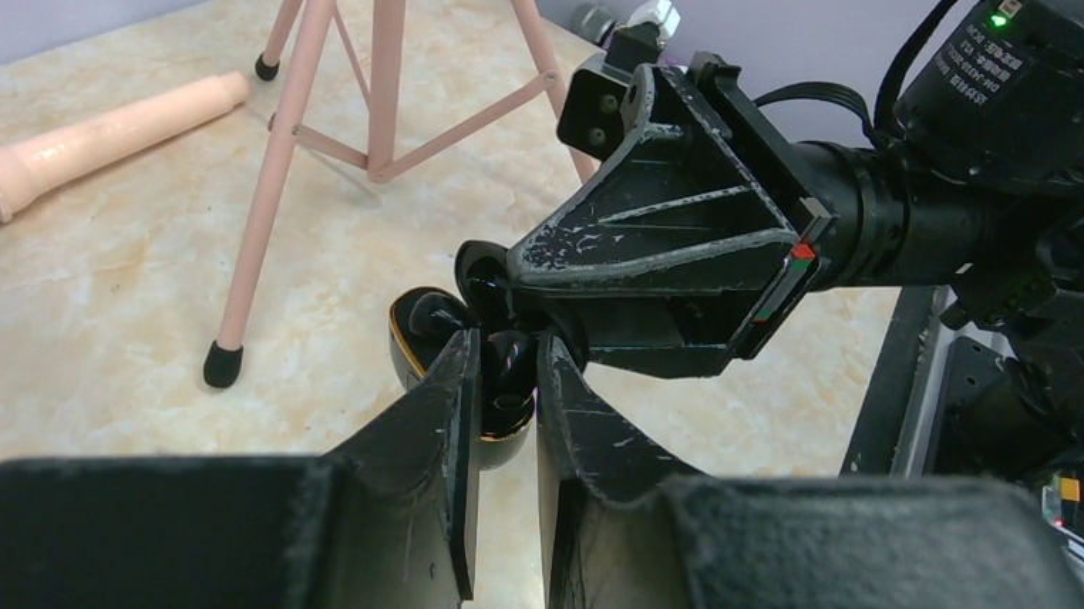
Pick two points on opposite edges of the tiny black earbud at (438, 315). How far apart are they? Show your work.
True span: about 1.7 cm
Opposite edges: (411, 332), (461, 302)
Apparent span = sqrt((461 - 411)^2 + (332 - 302)^2) = 58 px
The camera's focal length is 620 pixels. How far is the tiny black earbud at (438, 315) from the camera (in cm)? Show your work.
Depth = focal length * true span / apparent span = 620 * 1.7 / 58 = 18.2 cm
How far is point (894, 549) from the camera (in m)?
0.03
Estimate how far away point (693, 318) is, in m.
0.20
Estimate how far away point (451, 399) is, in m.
0.10
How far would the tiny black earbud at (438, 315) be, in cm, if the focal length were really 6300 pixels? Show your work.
Depth = focal length * true span / apparent span = 6300 * 1.7 / 58 = 184.7 cm
